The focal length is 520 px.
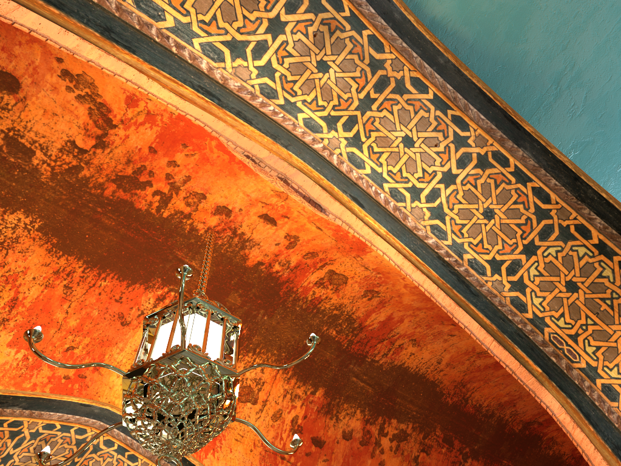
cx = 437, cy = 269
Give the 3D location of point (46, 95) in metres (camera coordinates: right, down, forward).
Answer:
(-2.51, -1.12, 3.31)

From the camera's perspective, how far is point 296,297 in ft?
14.9

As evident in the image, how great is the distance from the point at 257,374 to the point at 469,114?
9.11 feet

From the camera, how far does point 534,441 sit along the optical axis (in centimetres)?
636

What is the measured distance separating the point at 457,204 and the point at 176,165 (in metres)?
2.05

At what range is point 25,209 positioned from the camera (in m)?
3.50

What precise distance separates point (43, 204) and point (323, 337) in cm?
233

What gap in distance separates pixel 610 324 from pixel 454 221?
1157mm

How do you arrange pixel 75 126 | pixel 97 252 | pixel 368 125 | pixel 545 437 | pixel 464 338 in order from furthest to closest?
pixel 545 437 → pixel 464 338 → pixel 97 252 → pixel 75 126 → pixel 368 125

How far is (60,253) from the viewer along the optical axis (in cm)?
362

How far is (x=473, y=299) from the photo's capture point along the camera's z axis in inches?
132

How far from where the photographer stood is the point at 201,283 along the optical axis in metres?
3.17

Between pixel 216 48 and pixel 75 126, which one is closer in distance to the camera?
pixel 216 48

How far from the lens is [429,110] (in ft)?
10.5

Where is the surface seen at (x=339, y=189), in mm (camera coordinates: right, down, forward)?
(-613, -511, 3281)

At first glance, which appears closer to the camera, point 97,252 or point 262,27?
point 262,27

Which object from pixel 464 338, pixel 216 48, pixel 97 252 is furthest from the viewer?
pixel 464 338

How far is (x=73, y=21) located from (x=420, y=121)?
5.81 ft

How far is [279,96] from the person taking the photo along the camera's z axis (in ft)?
9.51

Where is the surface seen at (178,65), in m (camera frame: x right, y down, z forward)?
(-1.26, -0.99, 2.50)

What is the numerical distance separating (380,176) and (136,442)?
252cm

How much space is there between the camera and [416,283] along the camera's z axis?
3399mm

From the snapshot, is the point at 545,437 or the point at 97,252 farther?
the point at 545,437
